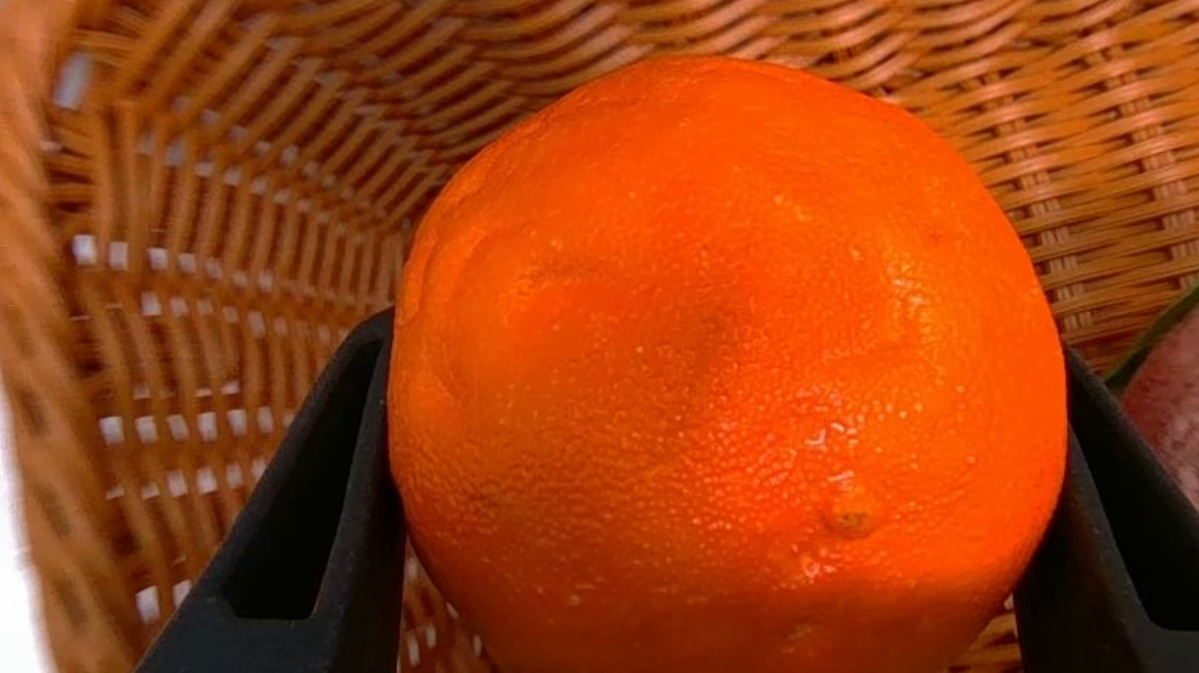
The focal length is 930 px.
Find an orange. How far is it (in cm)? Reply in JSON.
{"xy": [728, 421], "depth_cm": 7.0}
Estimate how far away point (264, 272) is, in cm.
16.5
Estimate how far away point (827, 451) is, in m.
0.07
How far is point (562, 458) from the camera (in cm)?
7.2
